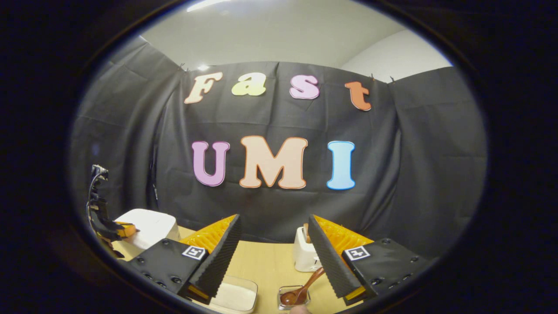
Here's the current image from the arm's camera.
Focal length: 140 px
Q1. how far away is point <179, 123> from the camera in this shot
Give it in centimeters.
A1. 82.3 centimeters.

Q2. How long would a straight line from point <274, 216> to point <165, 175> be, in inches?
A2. 31.4 inches.

